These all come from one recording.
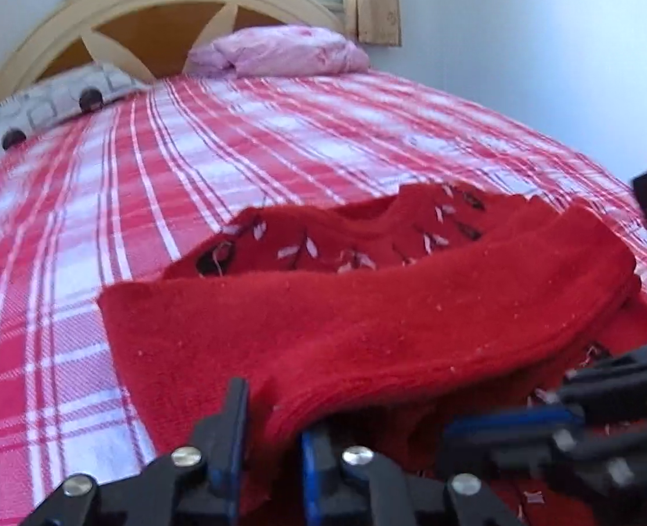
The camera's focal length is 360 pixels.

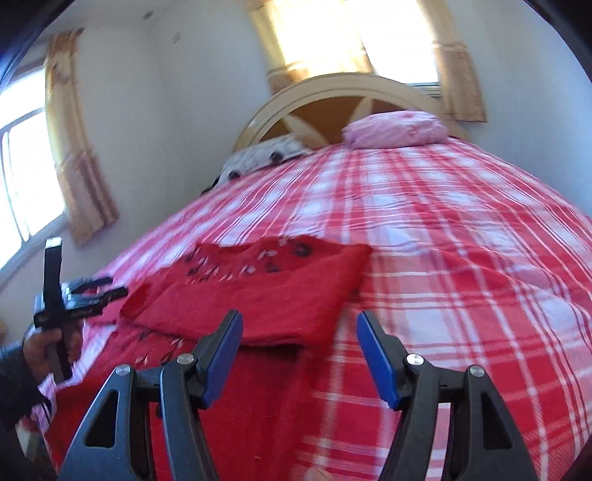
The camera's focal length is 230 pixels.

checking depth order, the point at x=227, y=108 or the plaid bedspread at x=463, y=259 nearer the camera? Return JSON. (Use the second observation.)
{"answer": "plaid bedspread at x=463, y=259"}
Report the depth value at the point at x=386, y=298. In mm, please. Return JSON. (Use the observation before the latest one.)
{"answer_mm": 186}
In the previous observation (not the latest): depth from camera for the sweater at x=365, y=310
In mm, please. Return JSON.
{"answer_mm": 175}
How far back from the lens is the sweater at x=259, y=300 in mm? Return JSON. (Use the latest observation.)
{"answer_mm": 259}
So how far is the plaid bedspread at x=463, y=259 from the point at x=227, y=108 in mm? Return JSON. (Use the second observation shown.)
{"answer_mm": 1996}
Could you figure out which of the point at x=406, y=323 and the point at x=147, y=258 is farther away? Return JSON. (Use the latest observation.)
{"answer": "point at x=147, y=258"}
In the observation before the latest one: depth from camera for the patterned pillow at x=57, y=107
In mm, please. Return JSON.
{"answer_mm": 763}
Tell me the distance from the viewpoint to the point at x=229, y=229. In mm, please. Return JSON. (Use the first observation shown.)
{"answer_mm": 242}
